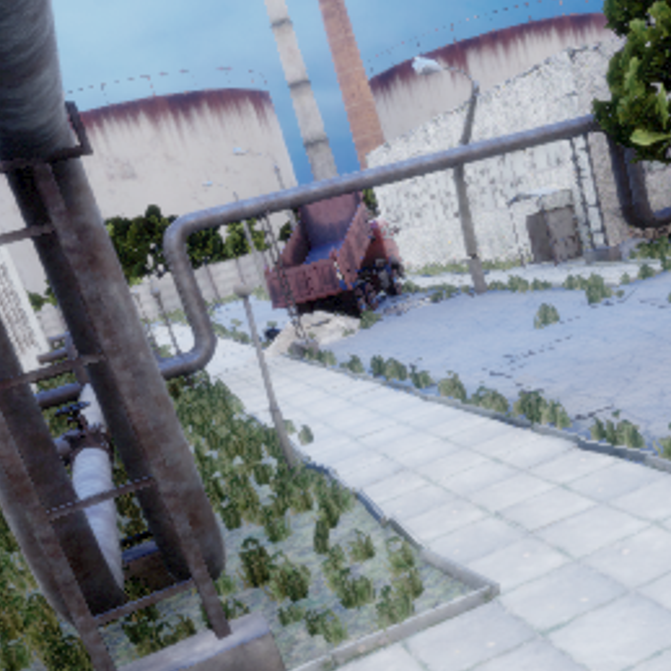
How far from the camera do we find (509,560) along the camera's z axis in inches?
334

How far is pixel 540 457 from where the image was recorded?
1142 centimetres

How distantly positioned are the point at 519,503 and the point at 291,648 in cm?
346

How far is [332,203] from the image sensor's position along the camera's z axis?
131 feet

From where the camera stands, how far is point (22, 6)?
3724 millimetres

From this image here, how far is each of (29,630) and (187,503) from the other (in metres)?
3.96

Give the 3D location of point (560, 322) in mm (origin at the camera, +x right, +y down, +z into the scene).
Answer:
(6035, -282, 21586)

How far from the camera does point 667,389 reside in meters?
12.9

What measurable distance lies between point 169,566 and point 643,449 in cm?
627

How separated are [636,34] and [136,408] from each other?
81.5 ft

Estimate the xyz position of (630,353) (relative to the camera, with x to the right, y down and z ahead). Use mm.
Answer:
(5963, 384, 16058)

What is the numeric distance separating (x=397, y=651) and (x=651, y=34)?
2444 centimetres

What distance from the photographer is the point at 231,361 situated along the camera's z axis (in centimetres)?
3443

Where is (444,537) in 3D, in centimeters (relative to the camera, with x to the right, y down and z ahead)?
(133, 246, 969)

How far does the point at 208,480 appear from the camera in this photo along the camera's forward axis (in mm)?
14656

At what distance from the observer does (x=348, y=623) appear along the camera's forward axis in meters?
8.24

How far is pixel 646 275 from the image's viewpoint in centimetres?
2493

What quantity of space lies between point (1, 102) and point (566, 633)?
18.2 feet
